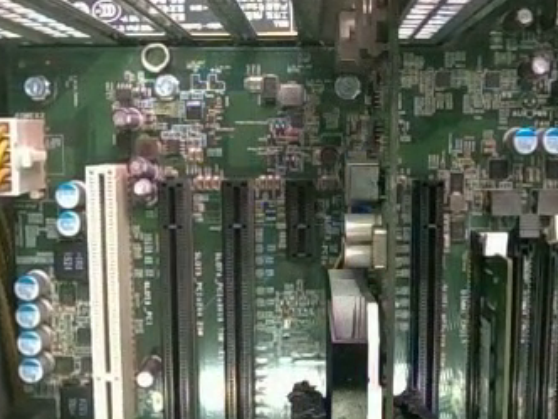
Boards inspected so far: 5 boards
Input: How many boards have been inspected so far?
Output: 5 boards
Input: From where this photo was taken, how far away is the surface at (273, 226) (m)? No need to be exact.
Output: 0.22m.
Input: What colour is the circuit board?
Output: Green
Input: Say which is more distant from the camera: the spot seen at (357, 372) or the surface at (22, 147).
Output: The surface at (22, 147).
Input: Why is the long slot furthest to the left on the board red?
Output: The long slot furthest to the left isn't red, it is white.
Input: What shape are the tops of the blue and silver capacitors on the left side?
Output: Round
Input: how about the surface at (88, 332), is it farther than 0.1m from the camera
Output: Yes.
